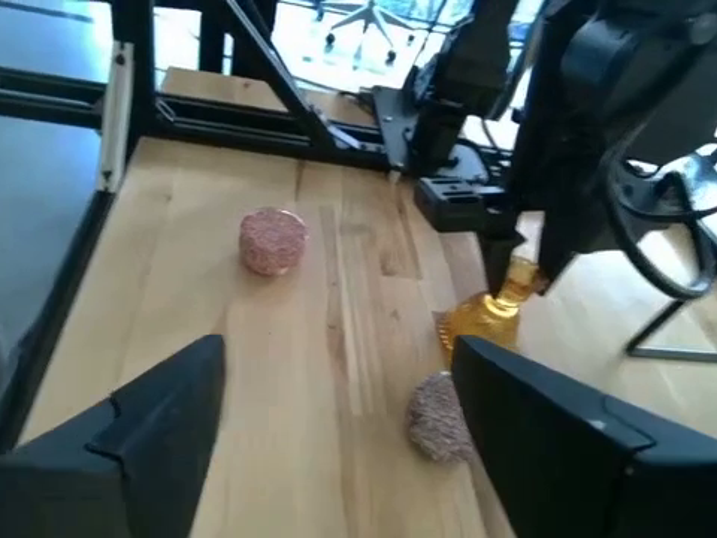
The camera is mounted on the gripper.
From where this photo was taken, how far away is the amber flask-shaped candle stick holder seen at x=483, y=319? Round it. Tell me briefly.
Approximately 41 centimetres.
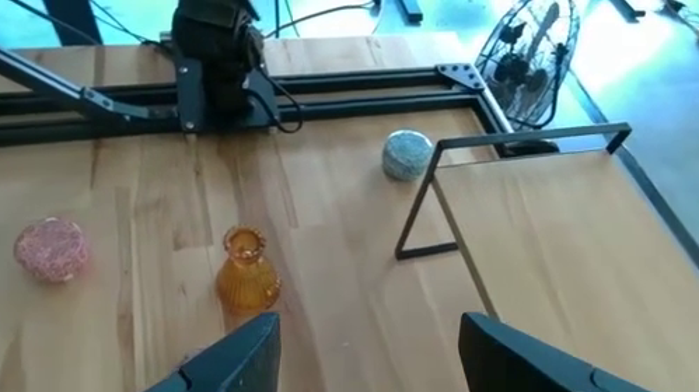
From where this photo was taken, how far away is the amber flask-shaped candle stick holder seen at x=247, y=276? Round it. Tell me briefly.
Approximately 45 centimetres.
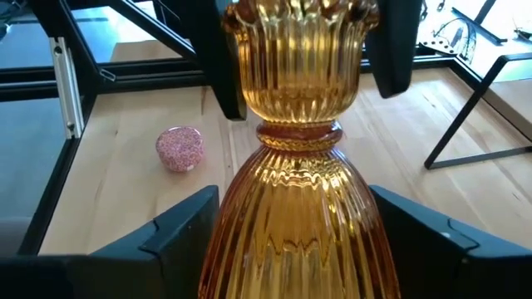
From where this photo was taken, how far away is the amber flask-shaped candle stick holder seen at x=298, y=246? Round it. Tell me briefly.
Approximately 7 centimetres.
